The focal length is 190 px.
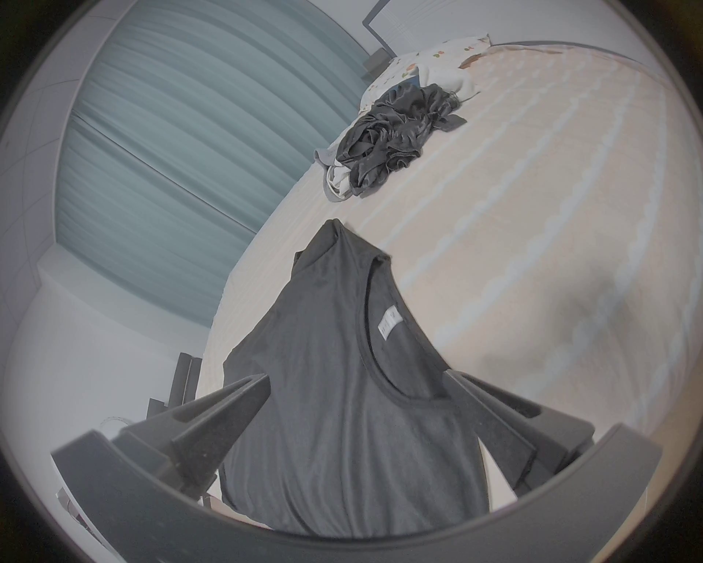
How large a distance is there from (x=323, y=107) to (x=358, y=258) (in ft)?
4.893

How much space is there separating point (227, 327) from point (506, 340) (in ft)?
2.903

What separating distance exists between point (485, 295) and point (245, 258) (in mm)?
1310

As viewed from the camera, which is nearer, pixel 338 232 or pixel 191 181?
pixel 338 232

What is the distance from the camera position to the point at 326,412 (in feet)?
0.635

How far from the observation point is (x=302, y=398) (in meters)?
0.229

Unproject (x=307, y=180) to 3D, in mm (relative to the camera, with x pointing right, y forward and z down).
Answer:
(-220, 897, -525)

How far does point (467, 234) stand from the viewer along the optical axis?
176mm

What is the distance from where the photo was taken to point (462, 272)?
6.48 inches

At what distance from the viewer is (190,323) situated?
2.035 m

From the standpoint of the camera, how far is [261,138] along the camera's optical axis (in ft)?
3.646

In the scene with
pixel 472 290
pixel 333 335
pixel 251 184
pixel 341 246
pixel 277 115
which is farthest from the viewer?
pixel 251 184

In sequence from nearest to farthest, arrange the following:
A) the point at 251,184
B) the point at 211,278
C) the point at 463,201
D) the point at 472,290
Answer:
the point at 472,290 → the point at 463,201 → the point at 251,184 → the point at 211,278

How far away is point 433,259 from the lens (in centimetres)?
19.4

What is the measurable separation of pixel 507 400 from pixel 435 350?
0.101m

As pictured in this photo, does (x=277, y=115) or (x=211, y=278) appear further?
(x=211, y=278)

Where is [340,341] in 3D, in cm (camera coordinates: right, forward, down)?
(-1.3, 23.2, 7.4)

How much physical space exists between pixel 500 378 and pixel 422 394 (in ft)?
0.210

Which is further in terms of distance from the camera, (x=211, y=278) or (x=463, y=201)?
(x=211, y=278)

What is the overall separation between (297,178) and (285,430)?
5.252 ft

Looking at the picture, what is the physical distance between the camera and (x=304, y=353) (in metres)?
0.269

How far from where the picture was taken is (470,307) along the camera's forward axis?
5.77 inches

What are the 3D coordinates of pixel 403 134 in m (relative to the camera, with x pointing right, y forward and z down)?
(0.105, 0.310, -0.291)
